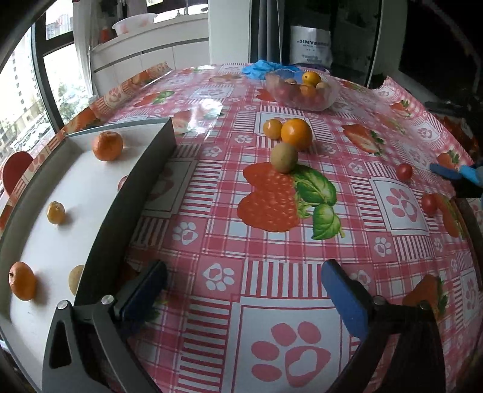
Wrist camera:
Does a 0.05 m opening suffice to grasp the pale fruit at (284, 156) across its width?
Yes.
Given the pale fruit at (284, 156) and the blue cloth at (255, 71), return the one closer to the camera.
The pale fruit.
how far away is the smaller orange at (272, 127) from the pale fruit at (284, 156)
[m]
0.054 m.
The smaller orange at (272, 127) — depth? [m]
0.185 m.
